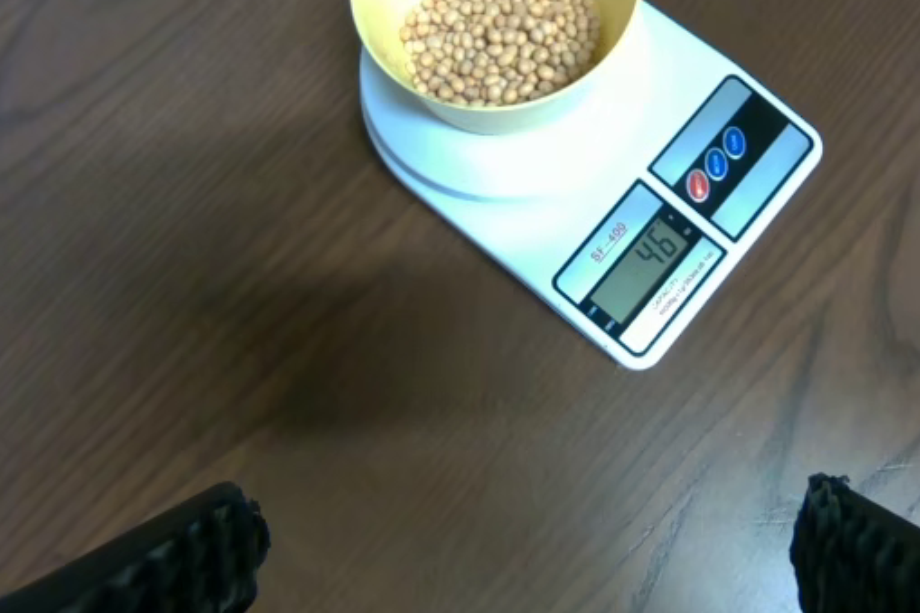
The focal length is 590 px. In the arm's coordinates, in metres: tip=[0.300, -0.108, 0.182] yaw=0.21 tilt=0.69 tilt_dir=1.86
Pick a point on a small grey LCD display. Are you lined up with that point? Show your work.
Small grey LCD display: at (651, 261)
Spot straight below the gripper: (553, 475)
Offset right in the picture ≈ 0.047 m
Offset up in the picture ≈ 0.098 m
Picture right, in the arm's axes = (cos(yaw), sin(yaw)) = (cos(0.21), sin(0.21)) = (0.978, 0.208)
Picture up, in the arm's axes = (-sin(yaw), cos(yaw)) = (-0.208, 0.978)
Move = offset right × picture right + offset up × picture up = 0.047 × (0.978, 0.208) + 0.098 × (-0.208, 0.978) = (0.026, 0.106) m
Goal = tip + move = (0.300, -0.108) + (0.026, 0.106) = (0.326, -0.002) m
Length of the move = √(0.026² + 0.106²) = 0.109 m
Lined up (within 0.02 m)? 0.109 ≥ 0.02, so no
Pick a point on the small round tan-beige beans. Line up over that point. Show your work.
Small round tan-beige beans: at (499, 31)
Spot straight below the gripper: (553, 475)
Offset right in the picture ≈ -0.022 m
Offset up in the picture ≈ 0.197 m
Picture right, in the arm's axes = (cos(yaw), sin(yaw)) = (cos(0.21), sin(0.21)) = (0.978, 0.208)
Picture up, in the arm's axes = (-sin(yaw), cos(yaw)) = (-0.208, 0.978)
Move = offset right × picture right + offset up × picture up = -0.022 × (0.978, 0.208) + 0.197 × (-0.208, 0.978) = (-0.062, 0.188) m
Goal = tip + move = (0.300, -0.108) + (-0.062, 0.188) = (0.238, 0.080) m
Length of the move = √((-0.062)² + 0.188²) = 0.198 m
Lined up to begin with (within 0.02 m)? 0.198 ≥ 0.02, so no
